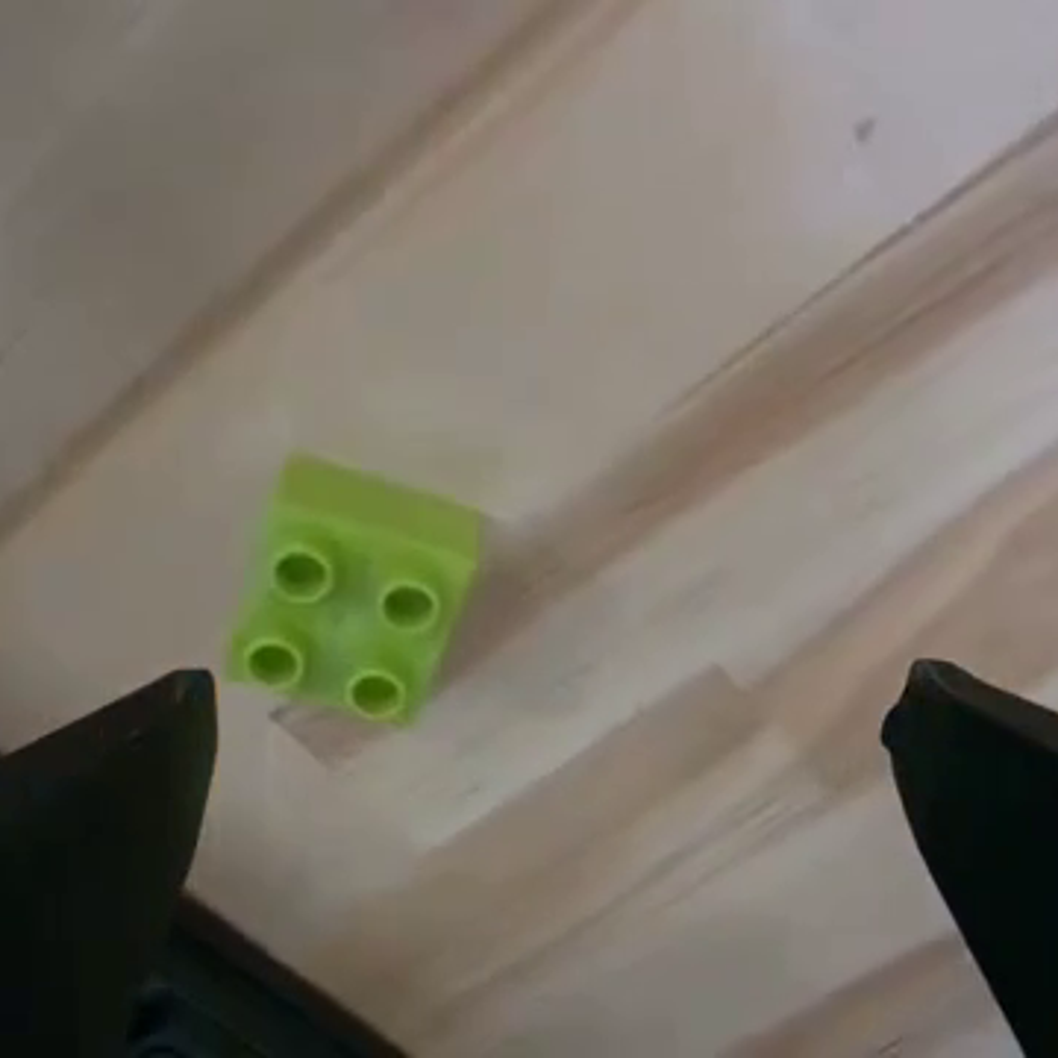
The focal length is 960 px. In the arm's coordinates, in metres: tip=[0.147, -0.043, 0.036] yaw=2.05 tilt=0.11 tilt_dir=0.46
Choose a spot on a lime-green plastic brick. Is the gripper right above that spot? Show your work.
Lime-green plastic brick: pixel (368, 559)
Going straight down, the gripper lands at: (527, 514)
Gap right in the image ~ -0.024 m
Gap up in the image ~ 0.002 m
Image right, in the arm's axes = (cos(yaw), sin(yaw)) = (cos(2.05), sin(2.05)) = (-0.461, 0.887)
Image up, in the arm's axes = (-sin(yaw), cos(yaw)) = (-0.887, -0.461)
Move = gap right * image right + gap up * image up = -0.024 * (-0.461, 0.887) + 0.002 * (-0.887, -0.461) = (0.009, -0.022) m
Goal = tip + move = (0.147, -0.043) + (0.009, -0.022) = (0.156, -0.065) m
Distance to move = sqrt(0.009**2 + (-0.022)**2) = 0.024 m
Lined up (within 0.02 m)? 0.024 >= 0.02, so no
